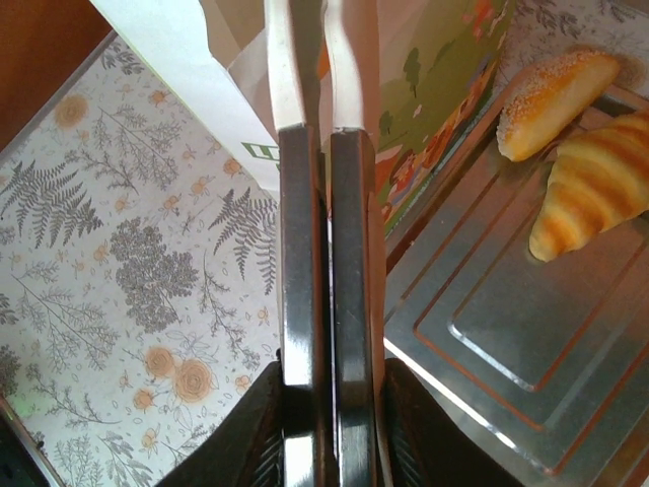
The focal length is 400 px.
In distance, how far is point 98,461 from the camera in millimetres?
381

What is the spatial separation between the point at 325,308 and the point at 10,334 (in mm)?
498

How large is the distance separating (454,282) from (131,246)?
0.335 m

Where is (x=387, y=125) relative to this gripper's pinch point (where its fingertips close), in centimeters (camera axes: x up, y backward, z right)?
(10.2, -13.0, 3.3)

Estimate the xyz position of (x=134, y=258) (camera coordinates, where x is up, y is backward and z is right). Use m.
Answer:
(-0.012, -0.421, -0.205)

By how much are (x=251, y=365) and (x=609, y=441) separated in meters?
0.300

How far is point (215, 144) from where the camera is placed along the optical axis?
1.416 ft

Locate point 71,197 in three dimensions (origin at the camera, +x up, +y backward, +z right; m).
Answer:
(0.058, -0.455, -0.296)

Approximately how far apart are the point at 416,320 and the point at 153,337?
0.260m

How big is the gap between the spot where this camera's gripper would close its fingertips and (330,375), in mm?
14

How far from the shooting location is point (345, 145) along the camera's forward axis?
0.288 ft

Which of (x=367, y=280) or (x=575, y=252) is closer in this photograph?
(x=367, y=280)

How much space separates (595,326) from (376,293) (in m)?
0.320

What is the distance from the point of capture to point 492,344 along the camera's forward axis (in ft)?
1.093

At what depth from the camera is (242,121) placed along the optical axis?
0.230 metres

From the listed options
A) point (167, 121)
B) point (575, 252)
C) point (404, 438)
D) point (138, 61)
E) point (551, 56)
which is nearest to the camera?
point (404, 438)

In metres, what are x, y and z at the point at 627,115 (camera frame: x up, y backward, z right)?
(0.109, -0.322, 0.248)

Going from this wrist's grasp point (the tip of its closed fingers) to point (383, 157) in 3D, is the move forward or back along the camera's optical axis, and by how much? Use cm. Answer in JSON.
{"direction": "forward", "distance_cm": 15.5}

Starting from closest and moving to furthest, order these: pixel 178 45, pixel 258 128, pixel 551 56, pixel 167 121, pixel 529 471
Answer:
pixel 178 45, pixel 258 128, pixel 529 471, pixel 551 56, pixel 167 121

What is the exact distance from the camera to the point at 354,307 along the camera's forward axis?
0.270 feet

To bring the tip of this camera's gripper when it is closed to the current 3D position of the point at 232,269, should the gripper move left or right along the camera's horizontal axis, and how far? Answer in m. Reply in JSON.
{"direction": "left", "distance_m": 0.095}

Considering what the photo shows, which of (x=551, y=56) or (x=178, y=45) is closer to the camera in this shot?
(x=178, y=45)

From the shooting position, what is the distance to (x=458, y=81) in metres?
0.275

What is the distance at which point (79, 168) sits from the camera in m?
0.462

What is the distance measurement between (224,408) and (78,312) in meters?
0.196

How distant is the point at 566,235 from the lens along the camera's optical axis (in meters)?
0.312

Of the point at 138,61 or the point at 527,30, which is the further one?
the point at 138,61
